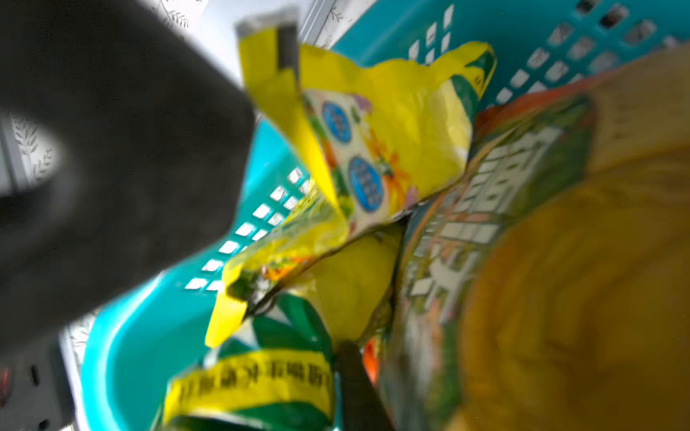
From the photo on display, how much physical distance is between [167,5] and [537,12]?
0.27m

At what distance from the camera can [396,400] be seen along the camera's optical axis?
0.239ft

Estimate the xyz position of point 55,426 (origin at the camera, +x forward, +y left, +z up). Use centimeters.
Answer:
(19.6, 22.0, -14.9)

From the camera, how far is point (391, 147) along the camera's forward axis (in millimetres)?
79

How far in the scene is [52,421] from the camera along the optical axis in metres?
0.20

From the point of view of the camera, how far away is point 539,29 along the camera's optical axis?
12.9 centimetres

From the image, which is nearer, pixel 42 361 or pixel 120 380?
pixel 120 380

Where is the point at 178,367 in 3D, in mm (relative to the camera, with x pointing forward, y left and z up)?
(116, 73, -61)

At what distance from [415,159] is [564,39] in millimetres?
107

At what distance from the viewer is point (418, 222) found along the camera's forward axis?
0.09 metres

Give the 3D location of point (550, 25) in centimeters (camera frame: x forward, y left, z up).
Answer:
(12.6, -9.2, 8.1)

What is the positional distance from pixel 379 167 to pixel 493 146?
0.04 meters

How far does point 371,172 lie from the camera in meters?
0.07

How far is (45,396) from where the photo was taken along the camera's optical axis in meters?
0.20

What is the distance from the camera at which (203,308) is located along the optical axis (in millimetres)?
121

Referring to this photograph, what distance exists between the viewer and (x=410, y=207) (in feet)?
0.29

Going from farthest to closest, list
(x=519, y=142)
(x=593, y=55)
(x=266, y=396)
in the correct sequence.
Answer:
(x=593, y=55), (x=519, y=142), (x=266, y=396)

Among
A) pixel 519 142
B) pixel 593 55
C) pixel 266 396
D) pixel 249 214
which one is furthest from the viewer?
pixel 593 55

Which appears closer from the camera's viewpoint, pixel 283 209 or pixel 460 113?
pixel 460 113

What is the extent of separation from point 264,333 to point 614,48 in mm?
172

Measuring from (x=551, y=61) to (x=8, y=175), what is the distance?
0.42 m

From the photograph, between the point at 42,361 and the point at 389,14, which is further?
the point at 42,361
